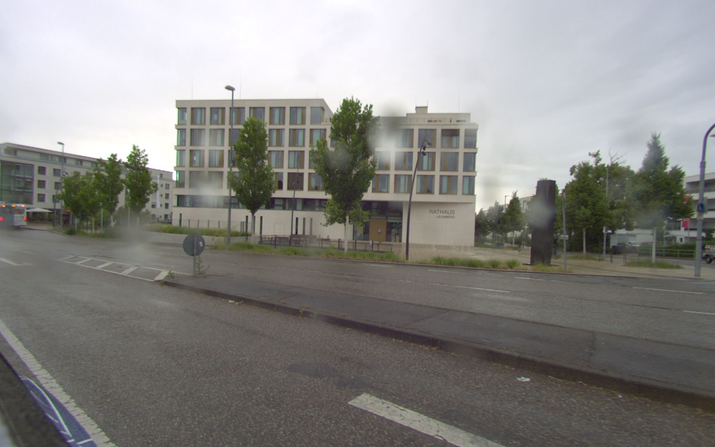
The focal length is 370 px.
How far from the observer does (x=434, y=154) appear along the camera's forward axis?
5440 centimetres

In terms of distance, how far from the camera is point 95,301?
24.0ft

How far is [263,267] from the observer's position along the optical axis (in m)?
13.9

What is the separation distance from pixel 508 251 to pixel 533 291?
43815 mm

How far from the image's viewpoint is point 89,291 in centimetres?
843

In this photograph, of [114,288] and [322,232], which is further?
[322,232]

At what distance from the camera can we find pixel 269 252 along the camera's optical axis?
65.9 feet

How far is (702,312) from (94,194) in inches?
1730

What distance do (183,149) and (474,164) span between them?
4486cm

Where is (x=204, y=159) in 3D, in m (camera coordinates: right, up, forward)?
(-24.19, 9.80, 58.81)

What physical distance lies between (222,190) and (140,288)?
52.6 m

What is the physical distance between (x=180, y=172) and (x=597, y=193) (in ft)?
183

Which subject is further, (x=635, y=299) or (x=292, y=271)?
(x=292, y=271)

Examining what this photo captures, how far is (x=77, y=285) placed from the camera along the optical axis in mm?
9459

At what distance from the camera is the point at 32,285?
30.8 ft

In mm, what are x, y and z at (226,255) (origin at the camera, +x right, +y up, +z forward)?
(-6767, -1632, 19291)

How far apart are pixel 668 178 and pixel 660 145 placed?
6.98ft

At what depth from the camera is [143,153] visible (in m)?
30.2

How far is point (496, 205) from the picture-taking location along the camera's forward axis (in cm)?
6143

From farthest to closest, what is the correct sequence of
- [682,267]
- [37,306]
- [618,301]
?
[682,267]
[618,301]
[37,306]

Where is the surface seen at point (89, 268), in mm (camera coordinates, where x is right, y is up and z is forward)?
(-9451, -1531, 13057)

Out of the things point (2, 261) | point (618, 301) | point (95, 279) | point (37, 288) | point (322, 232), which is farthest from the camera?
point (322, 232)

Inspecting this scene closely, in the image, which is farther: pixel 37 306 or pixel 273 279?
pixel 273 279
